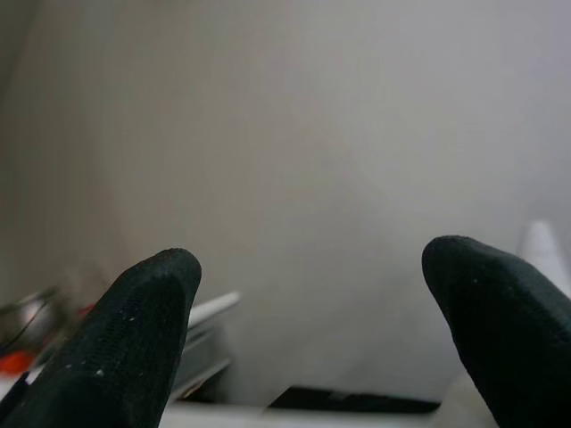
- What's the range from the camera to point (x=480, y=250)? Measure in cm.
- 8.0 centimeters.
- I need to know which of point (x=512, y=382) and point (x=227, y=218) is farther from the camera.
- Point (x=227, y=218).
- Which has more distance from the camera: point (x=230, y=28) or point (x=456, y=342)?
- Point (x=230, y=28).
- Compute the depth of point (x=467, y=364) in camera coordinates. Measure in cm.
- 8.0 centimeters.
